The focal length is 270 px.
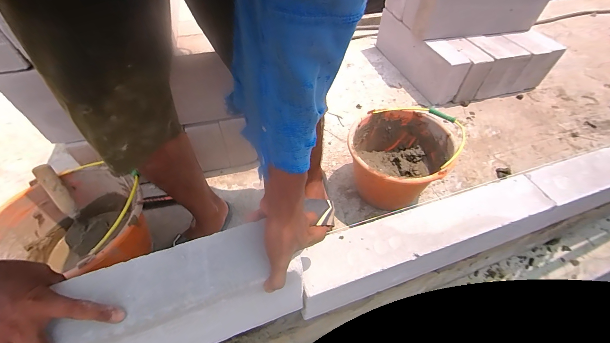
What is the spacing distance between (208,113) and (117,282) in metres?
0.471

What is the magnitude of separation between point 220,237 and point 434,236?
0.420 m

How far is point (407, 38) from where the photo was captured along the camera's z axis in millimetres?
1298

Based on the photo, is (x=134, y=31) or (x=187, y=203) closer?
(x=134, y=31)

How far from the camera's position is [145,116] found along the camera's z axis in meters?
0.446

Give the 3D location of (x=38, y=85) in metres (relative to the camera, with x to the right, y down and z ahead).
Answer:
(-0.594, -0.192, 0.603)

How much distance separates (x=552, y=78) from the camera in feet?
4.509

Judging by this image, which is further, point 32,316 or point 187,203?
point 187,203

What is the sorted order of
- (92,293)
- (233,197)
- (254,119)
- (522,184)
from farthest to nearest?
(233,197) > (522,184) > (92,293) > (254,119)

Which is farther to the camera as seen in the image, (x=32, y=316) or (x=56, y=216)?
(x=56, y=216)

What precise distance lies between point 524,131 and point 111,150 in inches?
55.36

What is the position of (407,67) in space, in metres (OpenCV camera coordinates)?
(0.513, -0.524, 1.359)

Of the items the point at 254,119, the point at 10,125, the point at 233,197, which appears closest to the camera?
the point at 254,119

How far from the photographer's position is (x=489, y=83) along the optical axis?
122.3 centimetres

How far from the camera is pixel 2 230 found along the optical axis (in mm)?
593

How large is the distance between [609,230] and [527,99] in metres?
0.674

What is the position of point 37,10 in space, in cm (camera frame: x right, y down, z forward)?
(-30.8, -18.5, 31.2)

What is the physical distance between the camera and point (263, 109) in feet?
0.903

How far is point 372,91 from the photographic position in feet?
4.240

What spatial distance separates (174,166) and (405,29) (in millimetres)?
1252

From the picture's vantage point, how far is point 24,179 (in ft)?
3.088

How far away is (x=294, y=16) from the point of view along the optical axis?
0.696 ft

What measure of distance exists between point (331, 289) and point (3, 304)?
0.429 meters
